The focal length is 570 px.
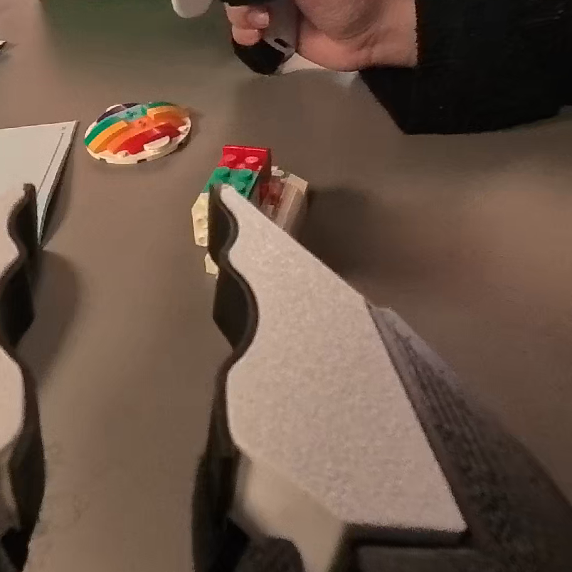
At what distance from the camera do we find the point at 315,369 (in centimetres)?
8.7

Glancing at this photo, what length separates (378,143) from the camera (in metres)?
0.32

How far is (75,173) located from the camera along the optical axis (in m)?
0.30

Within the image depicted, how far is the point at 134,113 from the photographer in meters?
0.33

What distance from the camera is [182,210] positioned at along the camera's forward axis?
10.87 inches

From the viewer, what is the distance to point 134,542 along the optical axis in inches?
6.54
